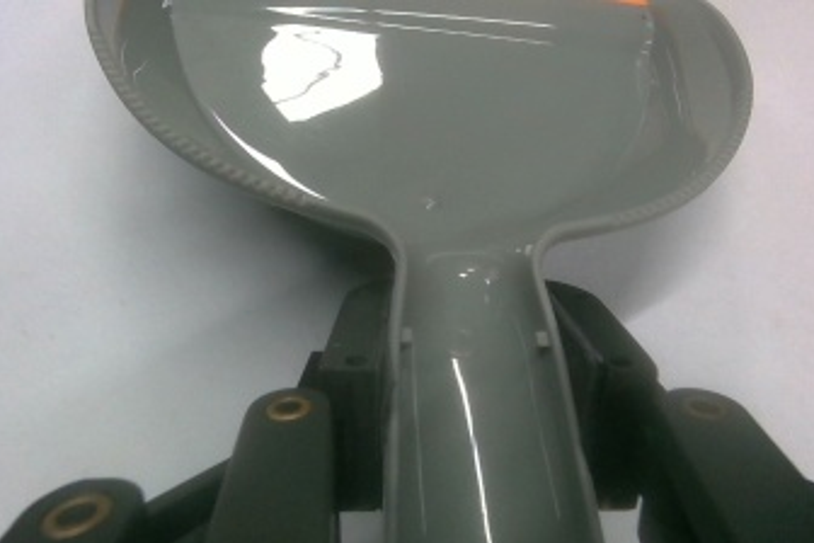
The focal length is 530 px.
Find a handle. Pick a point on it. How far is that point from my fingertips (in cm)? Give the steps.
Where the fingertips would meet: at (461, 326), depth: about 11.4 cm
Handle: at (490, 503), depth: about 7.5 cm
Forward = object depth - fingertip depth = 7.5 - 11.4 = -3.9 cm
Right of the fingertips: about 0.1 cm
Down from the fingertips: about 2.3 cm
Distance = sqrt(forward^2 + right^2 + down^2) = sqrt((-3.9)^2 + 0.1^2 + 2.3^2) = 4.5 cm
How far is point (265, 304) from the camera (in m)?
0.13
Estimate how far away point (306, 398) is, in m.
0.07
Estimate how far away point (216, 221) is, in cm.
14.2
